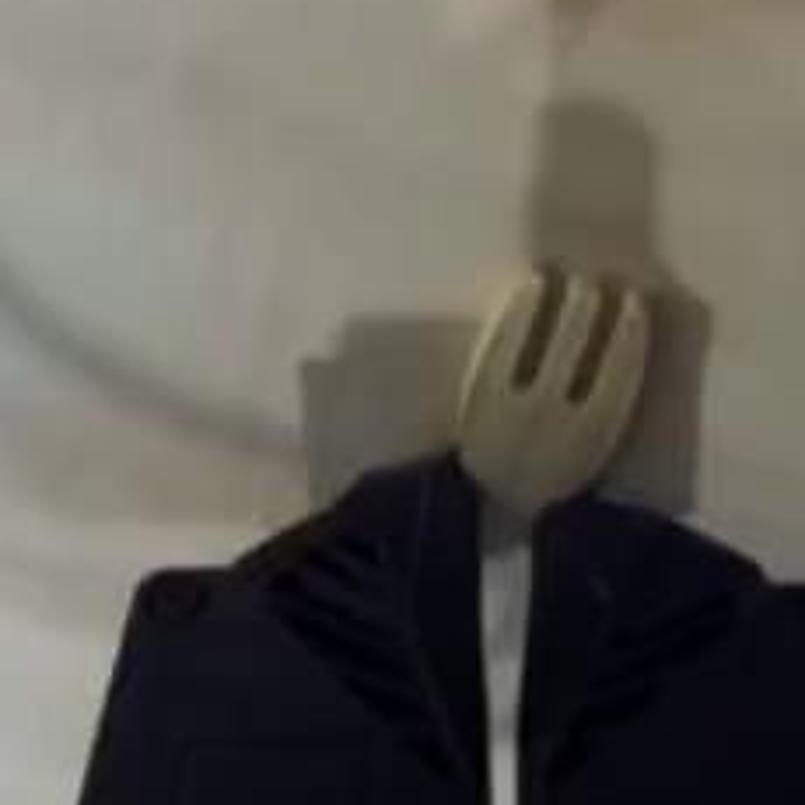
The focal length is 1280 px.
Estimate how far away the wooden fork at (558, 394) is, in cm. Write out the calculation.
Actual size ~ 2.7 cm
Edge pixels: (465, 369), (631, 414)
Size in the image = sqrt((631 - 465)**2 + (414 - 369)**2) = 172 px
Distance from the camera = focal length * actual size / size in the image = 1280 * 2.7 / 172 = 20.1 cm
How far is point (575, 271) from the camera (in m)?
0.19
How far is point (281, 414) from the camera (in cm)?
20.4
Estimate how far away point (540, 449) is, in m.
0.20
